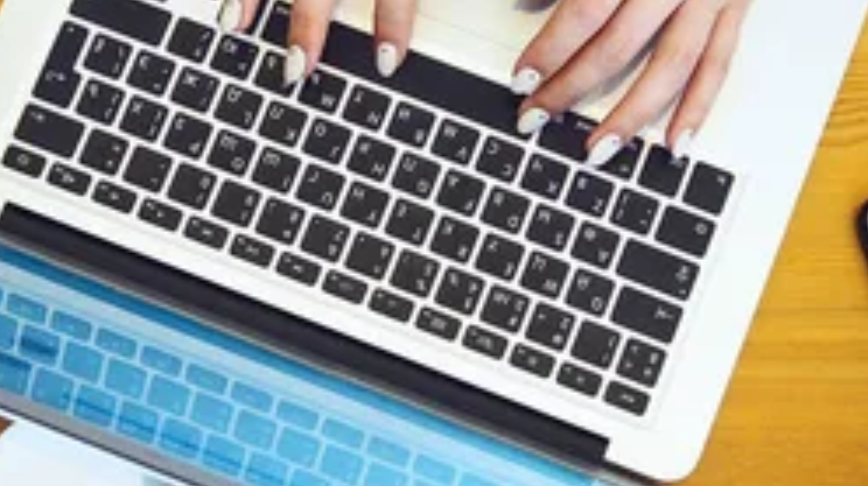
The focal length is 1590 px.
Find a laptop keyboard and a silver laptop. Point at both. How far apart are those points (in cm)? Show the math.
Laptop keyboard: at (369, 180), depth ≈ 60.3 cm
Silver laptop: at (327, 232), depth ≈ 60.1 cm
Offset across the image ≈ 2.6 cm
Depth offset = 60.3 - 60.1 = 0.2 cm
Distance = sqrt(offset across the image^2 + depth offset^2) = sqrt(2.6^2 + 0.2^2) = 2.6 cm
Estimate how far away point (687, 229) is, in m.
0.603
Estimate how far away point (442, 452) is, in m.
0.571
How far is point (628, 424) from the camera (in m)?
0.594
